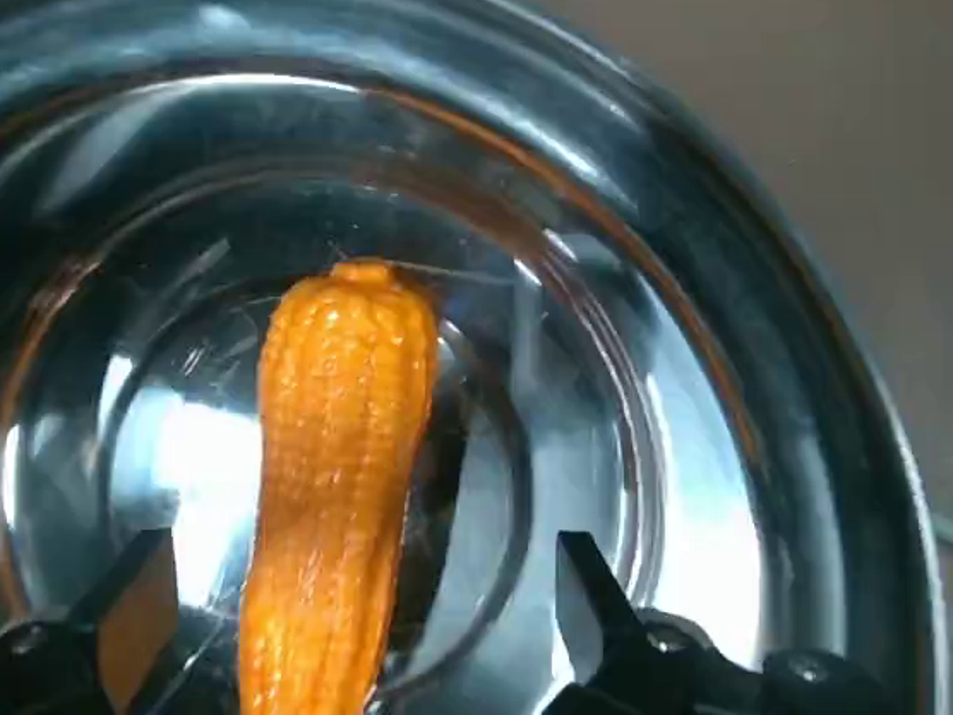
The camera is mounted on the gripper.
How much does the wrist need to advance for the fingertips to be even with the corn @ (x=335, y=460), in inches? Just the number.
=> 0.8
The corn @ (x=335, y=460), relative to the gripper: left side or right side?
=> left
